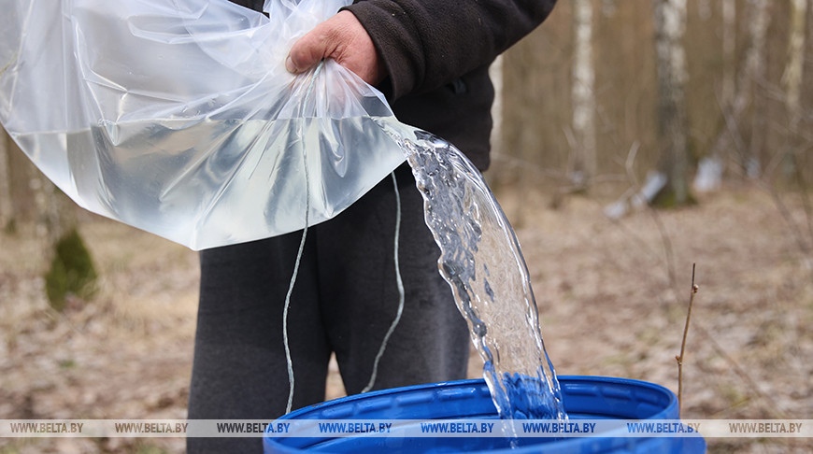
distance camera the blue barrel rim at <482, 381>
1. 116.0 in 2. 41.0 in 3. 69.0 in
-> 2.
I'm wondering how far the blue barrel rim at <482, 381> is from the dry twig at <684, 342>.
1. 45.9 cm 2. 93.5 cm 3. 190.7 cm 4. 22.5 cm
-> 4.
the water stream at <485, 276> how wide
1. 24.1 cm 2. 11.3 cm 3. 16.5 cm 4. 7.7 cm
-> 4.
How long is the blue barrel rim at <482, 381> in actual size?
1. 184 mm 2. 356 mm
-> 2.
